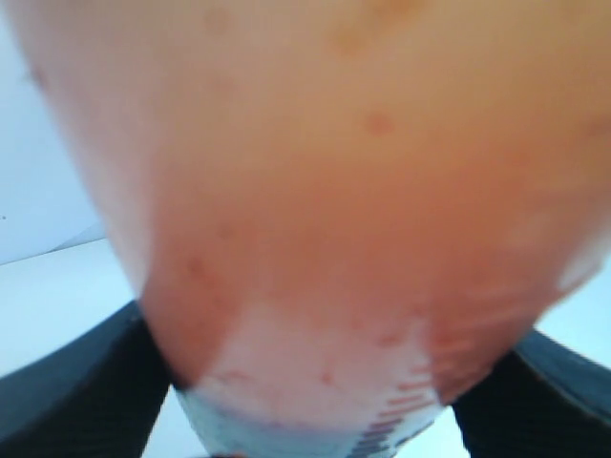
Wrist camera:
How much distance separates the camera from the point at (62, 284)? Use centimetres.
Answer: Its depth is about 56.9cm.
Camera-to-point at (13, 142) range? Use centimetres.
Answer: 54.2cm from the camera.
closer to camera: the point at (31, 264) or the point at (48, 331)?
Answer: The nearer one is the point at (48, 331).
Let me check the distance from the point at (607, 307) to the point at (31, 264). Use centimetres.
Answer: About 69.2cm.
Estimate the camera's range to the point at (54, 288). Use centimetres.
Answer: 56.4cm from the camera.
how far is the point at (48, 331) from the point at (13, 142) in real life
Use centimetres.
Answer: That's roughly 21.8cm.
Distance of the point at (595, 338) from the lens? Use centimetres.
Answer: Roughly 49.2cm from the viewpoint.
